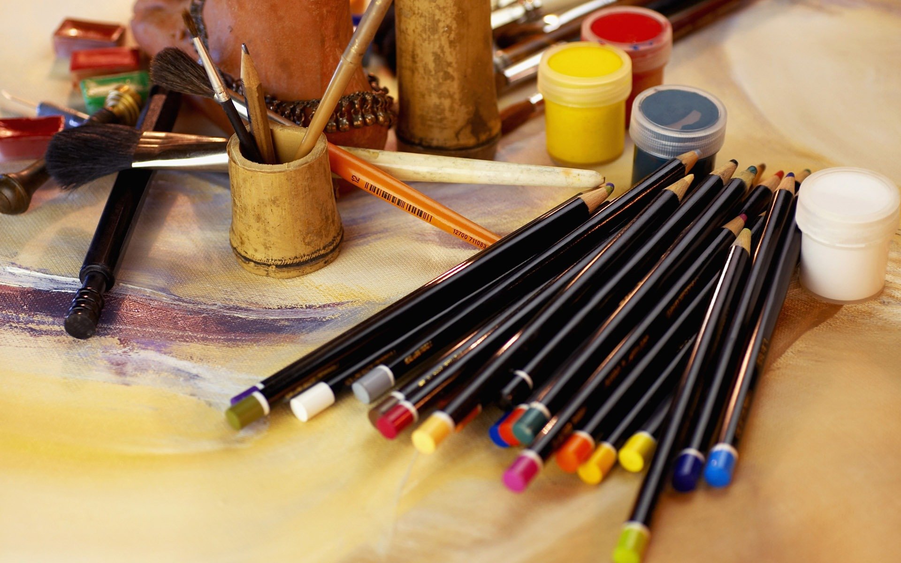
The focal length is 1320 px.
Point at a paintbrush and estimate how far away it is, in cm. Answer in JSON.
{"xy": [209, 156], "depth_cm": 56.1}
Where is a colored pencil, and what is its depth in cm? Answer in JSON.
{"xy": [415, 306], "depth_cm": 49.2}
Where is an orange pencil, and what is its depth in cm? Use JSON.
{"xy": [407, 197], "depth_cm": 53.4}
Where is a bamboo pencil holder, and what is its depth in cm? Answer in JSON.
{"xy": [284, 208], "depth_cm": 51.4}
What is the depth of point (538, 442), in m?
0.445
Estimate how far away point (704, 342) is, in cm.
46.8
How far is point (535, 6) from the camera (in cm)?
69.3
